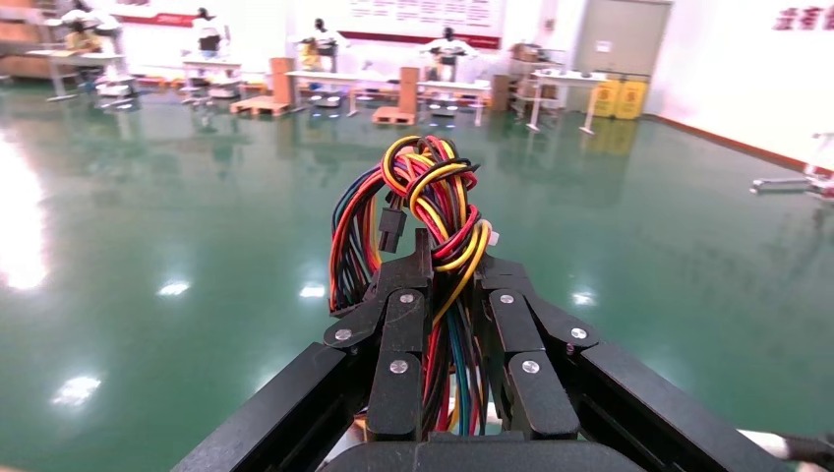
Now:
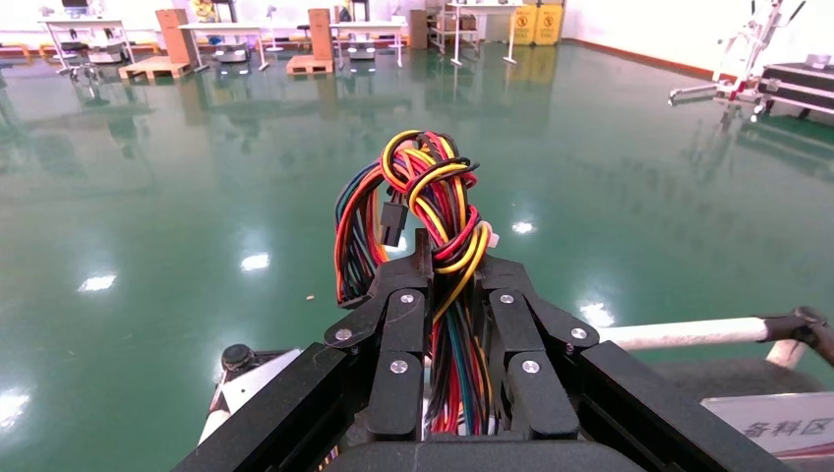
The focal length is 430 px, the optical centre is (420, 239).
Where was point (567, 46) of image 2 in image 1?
[649, 122]
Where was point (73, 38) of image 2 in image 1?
[200, 75]
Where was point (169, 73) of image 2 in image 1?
[271, 111]
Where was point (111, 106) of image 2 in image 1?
[218, 134]
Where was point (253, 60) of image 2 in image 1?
[343, 106]
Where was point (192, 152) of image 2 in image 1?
[277, 183]
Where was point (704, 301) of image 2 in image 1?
[771, 410]
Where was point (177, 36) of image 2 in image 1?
[283, 81]
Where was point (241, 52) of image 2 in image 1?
[335, 99]
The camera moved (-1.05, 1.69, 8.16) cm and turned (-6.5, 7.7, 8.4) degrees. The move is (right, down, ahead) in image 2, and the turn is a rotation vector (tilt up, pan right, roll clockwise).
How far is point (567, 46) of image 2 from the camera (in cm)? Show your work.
Match in image 1: (649, 122)
Lens distortion: small
Corrected for the turn = (649, 122) rotated by (6.5, -7.7, -8.4) degrees = (565, 48)
Parallax in x = 565 - 567 = -2 px, too small to triangulate
Depth by eye: about 754.1 cm
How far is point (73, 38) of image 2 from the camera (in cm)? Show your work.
Match in image 1: (200, 75)
Lens distortion: small
Corrected for the turn = (200, 75) rotated by (6.5, -7.7, -8.4) degrees = (78, 43)
Parallax in x = 78 - 73 = 5 px, too small to triangulate
Depth by eye: about 533.9 cm
